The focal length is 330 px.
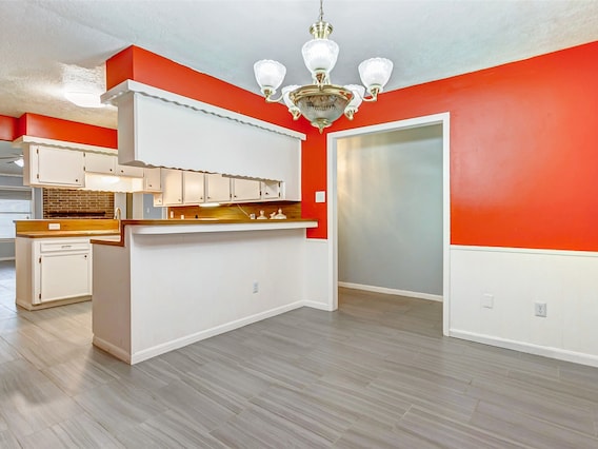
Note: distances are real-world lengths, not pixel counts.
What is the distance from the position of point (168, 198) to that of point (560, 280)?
543 centimetres

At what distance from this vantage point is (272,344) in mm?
2964

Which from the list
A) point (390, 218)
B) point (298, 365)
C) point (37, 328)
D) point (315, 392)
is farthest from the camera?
point (390, 218)

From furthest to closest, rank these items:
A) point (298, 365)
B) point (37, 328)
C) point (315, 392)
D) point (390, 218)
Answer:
1. point (390, 218)
2. point (37, 328)
3. point (298, 365)
4. point (315, 392)

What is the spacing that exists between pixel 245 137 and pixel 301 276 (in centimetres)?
182

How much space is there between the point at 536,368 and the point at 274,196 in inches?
120

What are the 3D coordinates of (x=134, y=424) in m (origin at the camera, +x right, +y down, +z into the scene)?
(-0.89, 1.08, 1.82)

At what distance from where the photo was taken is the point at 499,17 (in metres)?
2.22

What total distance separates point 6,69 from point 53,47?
82cm

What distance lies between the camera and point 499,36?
2442 mm

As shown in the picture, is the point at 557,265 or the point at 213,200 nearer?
the point at 557,265

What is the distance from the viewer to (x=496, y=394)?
2.09 meters

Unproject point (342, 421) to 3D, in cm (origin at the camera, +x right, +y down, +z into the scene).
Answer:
(24, 108, 184)

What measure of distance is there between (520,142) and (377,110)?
55.2 inches

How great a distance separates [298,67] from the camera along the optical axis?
9.64ft

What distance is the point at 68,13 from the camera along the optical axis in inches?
86.4

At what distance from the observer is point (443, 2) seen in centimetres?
207

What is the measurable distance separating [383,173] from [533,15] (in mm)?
2806

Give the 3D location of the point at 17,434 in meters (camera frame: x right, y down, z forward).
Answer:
(-1.45, 1.09, 1.75)

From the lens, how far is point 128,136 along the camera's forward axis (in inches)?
103

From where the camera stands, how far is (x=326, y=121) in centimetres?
199

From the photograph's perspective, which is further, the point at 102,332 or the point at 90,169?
the point at 90,169
